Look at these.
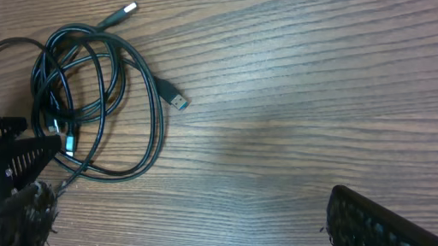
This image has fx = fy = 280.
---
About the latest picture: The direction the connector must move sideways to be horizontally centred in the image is right.
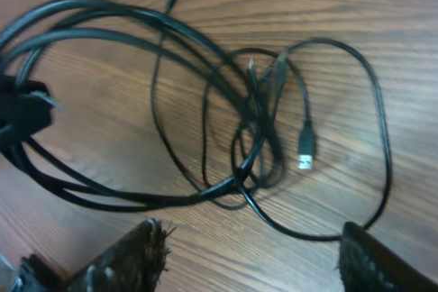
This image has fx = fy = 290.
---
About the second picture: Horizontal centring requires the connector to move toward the left.
